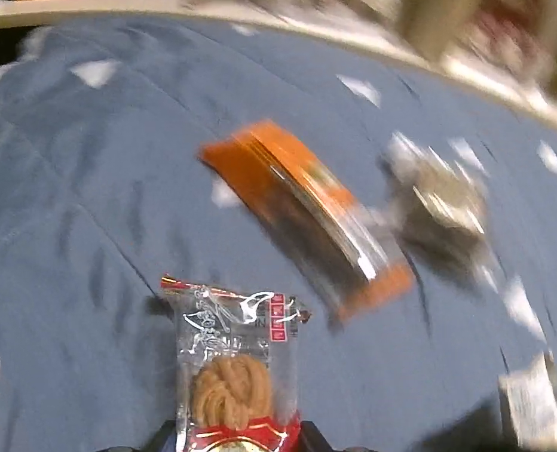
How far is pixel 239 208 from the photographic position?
24.7cm

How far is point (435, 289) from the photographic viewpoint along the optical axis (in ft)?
0.834

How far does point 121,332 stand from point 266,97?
21.9 centimetres

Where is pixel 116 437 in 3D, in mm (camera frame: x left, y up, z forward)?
(60, -77, 144)

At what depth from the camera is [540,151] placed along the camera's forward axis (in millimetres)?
453

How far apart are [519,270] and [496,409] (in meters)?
0.122

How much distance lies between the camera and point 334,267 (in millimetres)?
225

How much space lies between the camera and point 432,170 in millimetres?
281

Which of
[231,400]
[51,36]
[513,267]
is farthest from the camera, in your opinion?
[51,36]

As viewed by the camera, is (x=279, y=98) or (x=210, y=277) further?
(x=279, y=98)

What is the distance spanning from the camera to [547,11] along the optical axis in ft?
1.531

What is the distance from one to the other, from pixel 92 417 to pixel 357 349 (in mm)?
126

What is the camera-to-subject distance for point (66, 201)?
215mm

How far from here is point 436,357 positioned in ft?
0.727

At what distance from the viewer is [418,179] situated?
272 millimetres

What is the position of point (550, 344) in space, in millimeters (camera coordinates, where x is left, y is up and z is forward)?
(-189, -70, 259)

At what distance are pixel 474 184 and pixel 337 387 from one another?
176 millimetres

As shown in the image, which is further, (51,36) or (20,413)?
(51,36)

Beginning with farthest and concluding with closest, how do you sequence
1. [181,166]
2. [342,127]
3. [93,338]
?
[342,127] > [181,166] > [93,338]

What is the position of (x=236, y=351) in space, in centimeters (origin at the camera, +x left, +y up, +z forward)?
(1.4, -4.1, 14.2)

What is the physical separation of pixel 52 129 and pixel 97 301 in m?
0.137

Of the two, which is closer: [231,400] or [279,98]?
[231,400]

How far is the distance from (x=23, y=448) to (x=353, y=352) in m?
0.152
